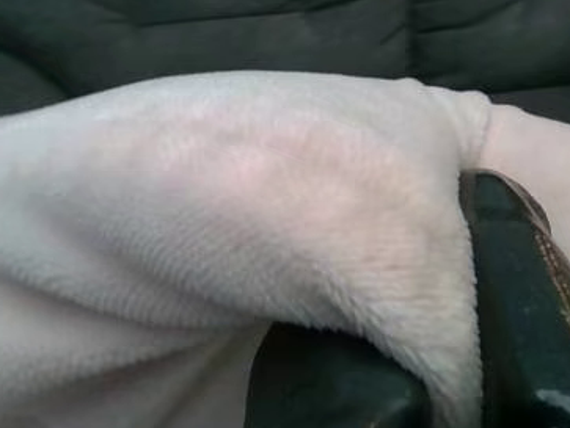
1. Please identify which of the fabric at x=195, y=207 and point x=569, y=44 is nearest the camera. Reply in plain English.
Of the fabric at x=195, y=207 and point x=569, y=44, the shallower in depth is the fabric at x=195, y=207.
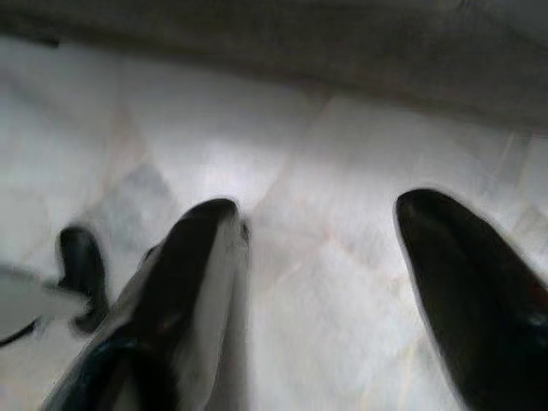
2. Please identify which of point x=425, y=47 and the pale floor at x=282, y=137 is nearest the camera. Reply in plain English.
Of point x=425, y=47 and the pale floor at x=282, y=137, the shallower in depth is point x=425, y=47.
